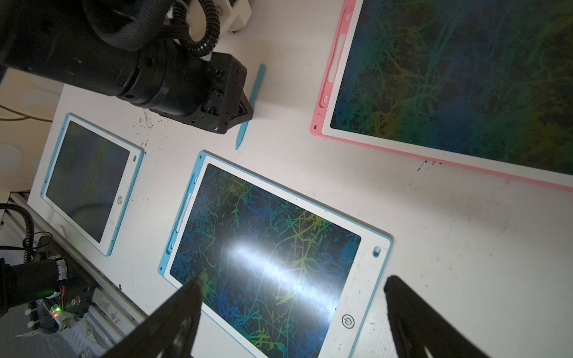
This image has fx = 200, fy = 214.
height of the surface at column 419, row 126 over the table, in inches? 0.0 inches.
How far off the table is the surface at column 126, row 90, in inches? 5.4 inches.
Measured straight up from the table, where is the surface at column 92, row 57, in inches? 6.5 inches.
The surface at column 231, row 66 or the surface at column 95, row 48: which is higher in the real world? The surface at column 95, row 48.
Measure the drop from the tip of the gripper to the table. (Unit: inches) 5.6 inches.
